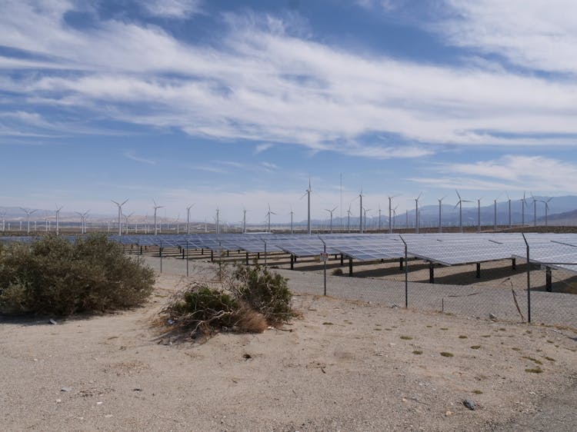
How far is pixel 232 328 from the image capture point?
373 inches

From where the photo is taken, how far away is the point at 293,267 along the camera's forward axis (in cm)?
3198

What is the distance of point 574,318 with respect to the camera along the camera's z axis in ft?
43.1

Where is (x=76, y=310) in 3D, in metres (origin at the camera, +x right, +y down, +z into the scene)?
(-5.15, 2.29, 11.47)

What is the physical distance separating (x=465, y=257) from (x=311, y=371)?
2044 cm

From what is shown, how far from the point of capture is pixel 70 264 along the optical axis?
36.1ft

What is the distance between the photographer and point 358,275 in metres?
27.8

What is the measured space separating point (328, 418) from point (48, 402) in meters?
3.53

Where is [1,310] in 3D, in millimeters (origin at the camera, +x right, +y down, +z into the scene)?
(-7071, 2319, 11625)

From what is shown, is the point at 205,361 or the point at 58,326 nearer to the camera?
the point at 205,361

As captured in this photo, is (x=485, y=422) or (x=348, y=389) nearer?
(x=485, y=422)

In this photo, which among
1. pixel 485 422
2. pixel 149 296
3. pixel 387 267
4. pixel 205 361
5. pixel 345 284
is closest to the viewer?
pixel 485 422

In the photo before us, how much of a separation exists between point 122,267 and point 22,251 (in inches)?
95.2

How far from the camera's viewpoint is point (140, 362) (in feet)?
25.2

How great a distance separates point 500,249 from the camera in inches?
1229

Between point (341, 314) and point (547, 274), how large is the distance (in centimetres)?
1211

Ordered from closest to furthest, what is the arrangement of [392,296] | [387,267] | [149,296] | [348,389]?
[348,389], [149,296], [392,296], [387,267]

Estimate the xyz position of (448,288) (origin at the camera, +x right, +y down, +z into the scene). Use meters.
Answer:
(6.83, 3.09, 20.11)

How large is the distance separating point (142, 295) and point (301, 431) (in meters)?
8.27

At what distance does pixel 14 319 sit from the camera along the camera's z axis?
437 inches

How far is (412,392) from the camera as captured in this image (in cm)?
646

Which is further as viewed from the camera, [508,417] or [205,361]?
[205,361]

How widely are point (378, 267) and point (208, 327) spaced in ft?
77.1
